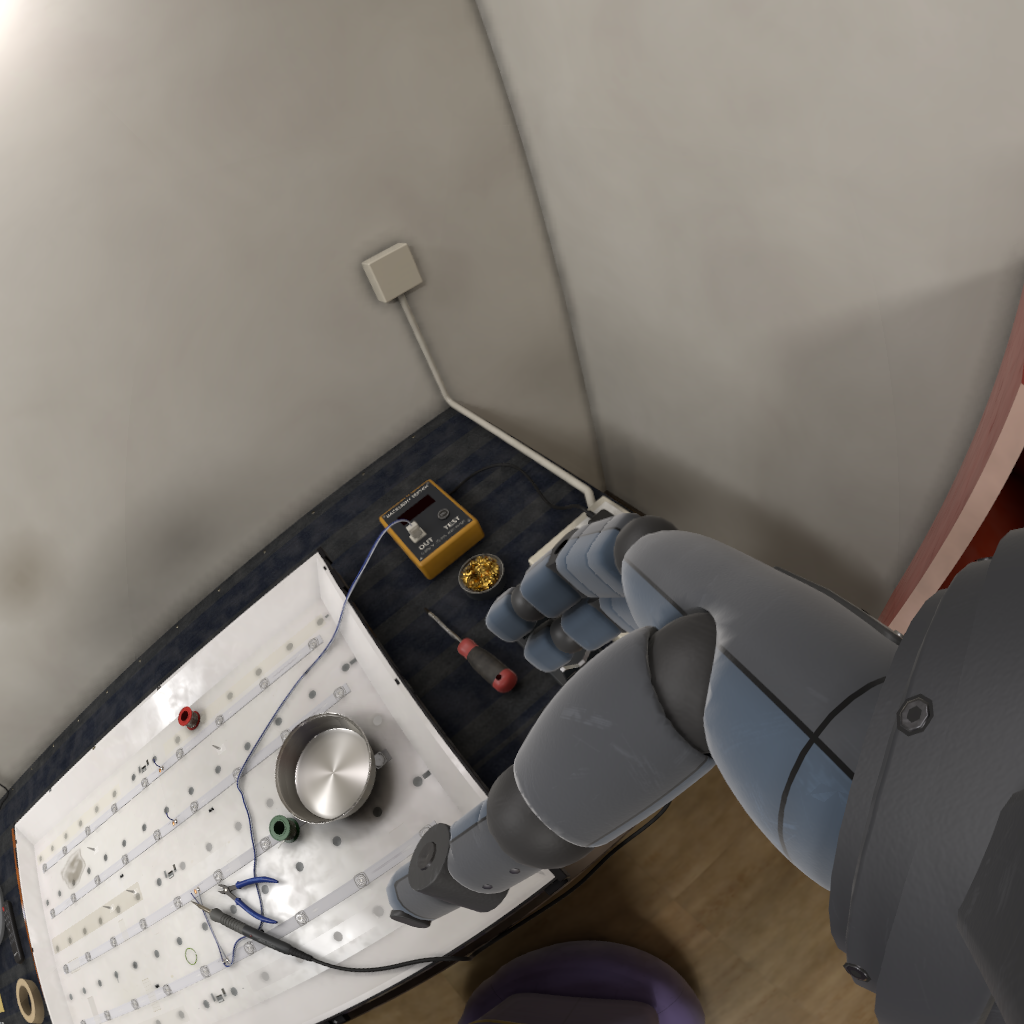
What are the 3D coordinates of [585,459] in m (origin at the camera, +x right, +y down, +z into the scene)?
(0.233, -0.166, 1.542)

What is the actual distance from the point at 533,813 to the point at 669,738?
29 mm

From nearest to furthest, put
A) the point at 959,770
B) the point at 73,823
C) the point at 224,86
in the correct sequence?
the point at 959,770 → the point at 224,86 → the point at 73,823

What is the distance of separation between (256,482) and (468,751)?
680 mm

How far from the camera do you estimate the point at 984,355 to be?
1.417 feet

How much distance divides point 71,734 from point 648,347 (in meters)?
1.671

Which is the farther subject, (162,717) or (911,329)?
(162,717)

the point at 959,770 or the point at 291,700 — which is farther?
the point at 291,700

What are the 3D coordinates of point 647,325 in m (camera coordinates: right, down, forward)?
(0.299, -0.412, 1.007)

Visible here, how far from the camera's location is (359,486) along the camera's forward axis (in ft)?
3.294

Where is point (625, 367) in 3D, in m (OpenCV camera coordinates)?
(0.283, -0.361, 1.172)

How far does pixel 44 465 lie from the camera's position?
599mm

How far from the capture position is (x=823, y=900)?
760 mm

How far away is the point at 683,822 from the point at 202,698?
1122 millimetres

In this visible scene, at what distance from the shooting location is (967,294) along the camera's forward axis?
0.407 meters

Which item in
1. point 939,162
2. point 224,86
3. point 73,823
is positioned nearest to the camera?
point 939,162

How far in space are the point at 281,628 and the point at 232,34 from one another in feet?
3.374

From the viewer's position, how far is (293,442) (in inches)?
36.51

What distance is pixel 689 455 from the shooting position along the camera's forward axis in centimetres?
119.3

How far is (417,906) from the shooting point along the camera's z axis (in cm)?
8.5

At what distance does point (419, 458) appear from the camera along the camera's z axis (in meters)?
1.007

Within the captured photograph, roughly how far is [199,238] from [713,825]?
5.444 ft
